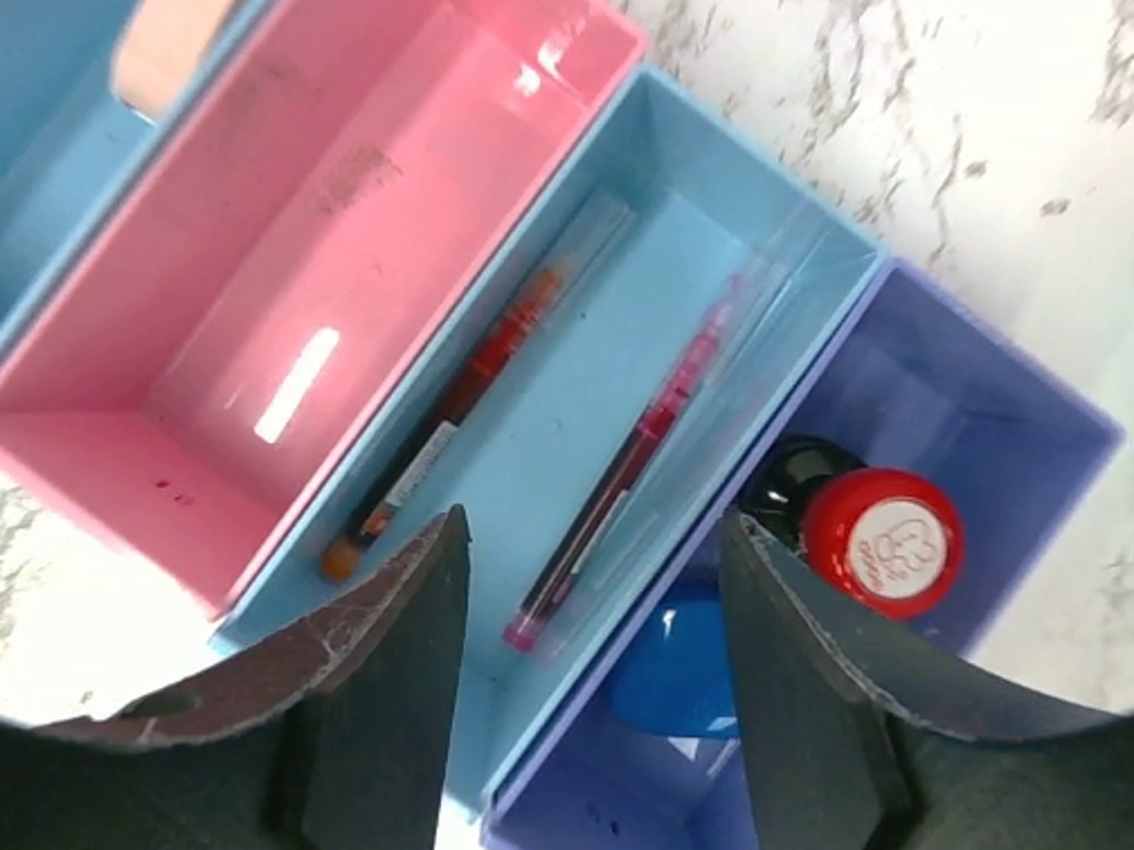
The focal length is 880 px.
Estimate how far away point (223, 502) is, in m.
0.25
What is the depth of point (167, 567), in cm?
19.6
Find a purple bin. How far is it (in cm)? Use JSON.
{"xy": [619, 817], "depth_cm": 24.9}
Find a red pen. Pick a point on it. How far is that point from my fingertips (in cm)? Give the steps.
Where the fingertips would meet: at (592, 536), depth ≈ 14.9 cm
Red pen: at (550, 592), depth ≈ 26.7 cm
Ahead = object depth - fingertip depth = 26.7 - 14.9 = 11.8 cm
Right of the fingertips ≈ -1.4 cm
Down from the fingertips ≈ 3.4 cm
Total distance = √(ahead² + right² + down²) = √(11.8² + (-1.4)² + 3.4²) = 12.4 cm
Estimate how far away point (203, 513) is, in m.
0.23
